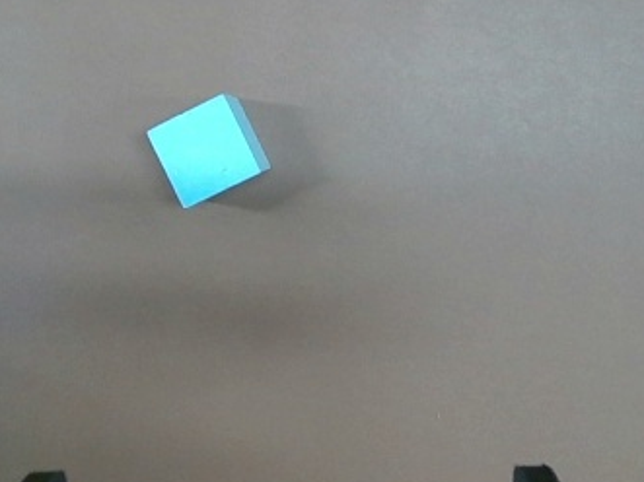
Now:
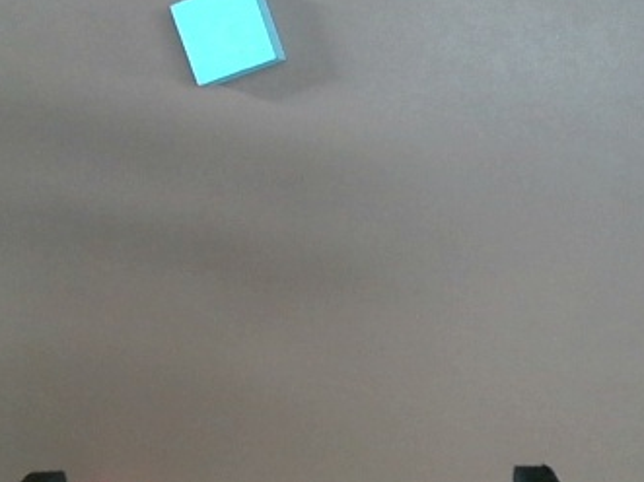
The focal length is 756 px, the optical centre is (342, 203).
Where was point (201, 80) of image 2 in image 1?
[186, 203]
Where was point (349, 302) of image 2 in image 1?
[365, 408]
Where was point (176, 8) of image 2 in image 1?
[153, 133]
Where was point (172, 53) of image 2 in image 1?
[154, 174]
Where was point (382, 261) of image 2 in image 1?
[394, 362]
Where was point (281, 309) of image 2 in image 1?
[295, 424]
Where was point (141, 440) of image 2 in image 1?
out of view
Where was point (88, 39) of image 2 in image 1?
[67, 170]
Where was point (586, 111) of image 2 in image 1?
[584, 184]
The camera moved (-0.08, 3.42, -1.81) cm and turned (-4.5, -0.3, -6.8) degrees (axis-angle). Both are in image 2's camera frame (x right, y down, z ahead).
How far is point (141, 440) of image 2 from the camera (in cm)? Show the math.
Match in image 1: out of view, so can't triangulate
Depth by eye ≈ 64.6 cm
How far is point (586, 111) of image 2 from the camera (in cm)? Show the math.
Match in image 1: (584, 184)
Lens distortion: small
With the camera's turn undone = (584, 184) rotated by (4.5, 0.3, 6.8) degrees = (593, 154)
Disparity in y = 154 − 111 = 43 px
Pixels from centre = 154 − 203 = -49 px
Depth = (focal length × move down − pixels from centre × move ahead) / disparity = (756 × 3.42 − (-49) × (-1.81)) / 43 = (2585.52 − 88.69) / 43 = 2496.83 / 43 = 58.1 cm
